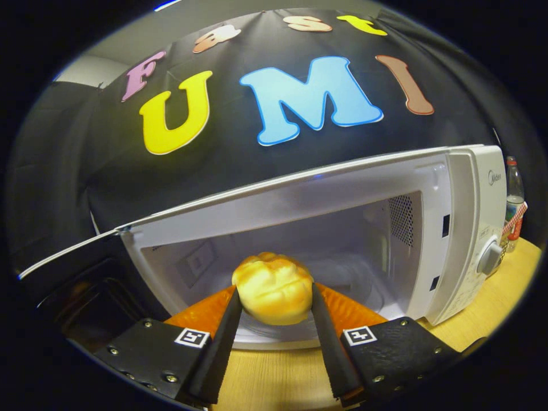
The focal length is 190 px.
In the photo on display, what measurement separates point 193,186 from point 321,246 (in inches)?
14.54

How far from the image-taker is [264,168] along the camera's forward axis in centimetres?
43.8

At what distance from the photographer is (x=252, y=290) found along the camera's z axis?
119mm

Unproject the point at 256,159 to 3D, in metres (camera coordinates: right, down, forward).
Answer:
(-0.042, -0.127, 0.437)

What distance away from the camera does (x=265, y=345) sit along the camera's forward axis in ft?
0.548

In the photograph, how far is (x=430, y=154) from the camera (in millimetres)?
96

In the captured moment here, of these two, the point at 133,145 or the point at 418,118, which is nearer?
the point at 418,118

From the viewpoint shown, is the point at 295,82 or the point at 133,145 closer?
the point at 295,82

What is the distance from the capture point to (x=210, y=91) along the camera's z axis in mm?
423

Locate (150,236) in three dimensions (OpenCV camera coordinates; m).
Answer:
(-0.105, 0.028, 0.132)

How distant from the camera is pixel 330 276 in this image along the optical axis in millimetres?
289

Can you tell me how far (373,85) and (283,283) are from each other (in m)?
0.568

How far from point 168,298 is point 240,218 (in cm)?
14.9

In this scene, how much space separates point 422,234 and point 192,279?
28.0cm

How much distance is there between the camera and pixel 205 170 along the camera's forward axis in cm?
46.0

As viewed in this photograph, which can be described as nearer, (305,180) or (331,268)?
(305,180)

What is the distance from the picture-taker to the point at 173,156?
1.522 feet

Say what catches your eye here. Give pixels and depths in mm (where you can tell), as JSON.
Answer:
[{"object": "bottle", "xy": [514, 200]}, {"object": "wooden tabletop", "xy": [500, 291]}, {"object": "golden bun", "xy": [272, 288], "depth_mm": 119}, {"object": "open white microwave", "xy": [420, 228], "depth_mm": 120}]
